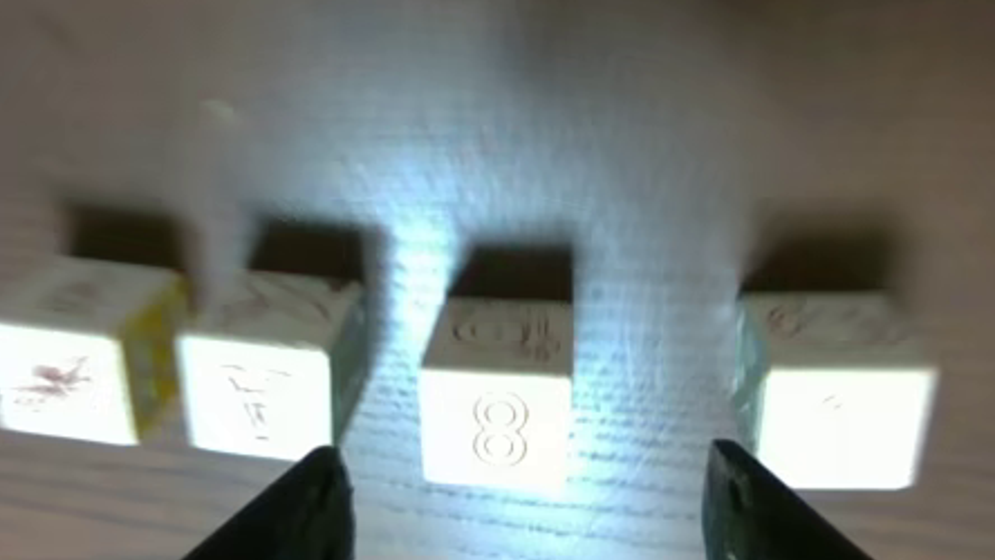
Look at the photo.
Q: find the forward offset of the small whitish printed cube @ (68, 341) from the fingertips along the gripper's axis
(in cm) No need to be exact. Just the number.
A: 6
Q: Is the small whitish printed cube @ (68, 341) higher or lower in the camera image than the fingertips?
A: higher
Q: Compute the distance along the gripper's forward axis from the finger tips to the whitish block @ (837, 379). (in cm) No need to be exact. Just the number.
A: 5
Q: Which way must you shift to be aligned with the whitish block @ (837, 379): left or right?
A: right
